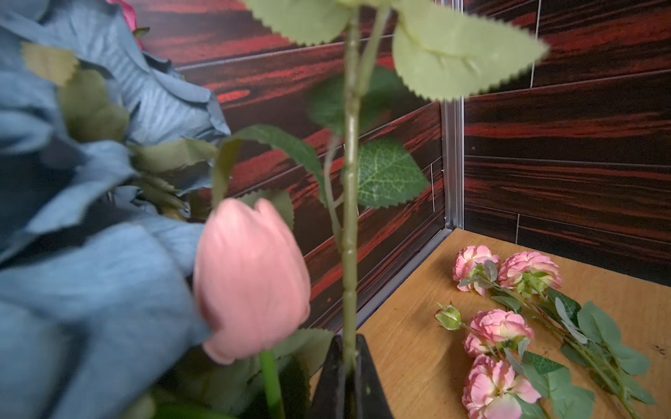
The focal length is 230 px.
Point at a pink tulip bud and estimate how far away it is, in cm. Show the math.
Position in the image: (250, 279)
Edge pixels: (238, 200), (262, 350)
Apparent size = √((262 − 238)² + (350 − 200)²) = 152 px
Physical size ≈ 4.0 cm
Depth = focal length × physical size ÷ apparent size = 230 × 4.0 ÷ 152 = 6.1 cm
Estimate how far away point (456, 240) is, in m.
0.498
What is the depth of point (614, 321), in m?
0.297
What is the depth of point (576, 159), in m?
0.373
